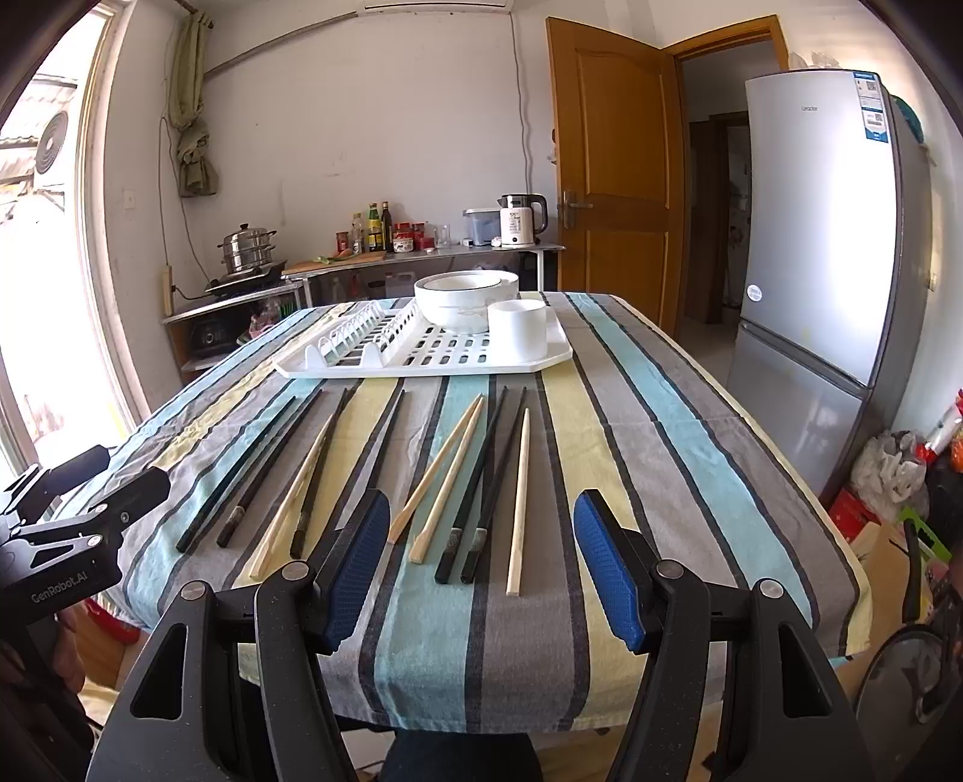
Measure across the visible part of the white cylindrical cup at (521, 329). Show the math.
Real span ≈ 6.5 cm
Opposite edges: (489, 331), (546, 329)
Apparent span = sqrt((546 - 489)^2 + (331 - 329)^2) = 57 px
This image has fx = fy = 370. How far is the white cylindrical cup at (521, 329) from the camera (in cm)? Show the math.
Distance = focal length * real span / apparent span = 370 * 6.5 / 57 = 42.2 cm
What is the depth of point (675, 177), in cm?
148.5
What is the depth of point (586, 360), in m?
0.45
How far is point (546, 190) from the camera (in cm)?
176.4
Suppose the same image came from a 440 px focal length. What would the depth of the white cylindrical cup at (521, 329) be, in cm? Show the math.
Distance = focal length * real span / apparent span = 440 * 6.5 / 57 = 50.2 cm
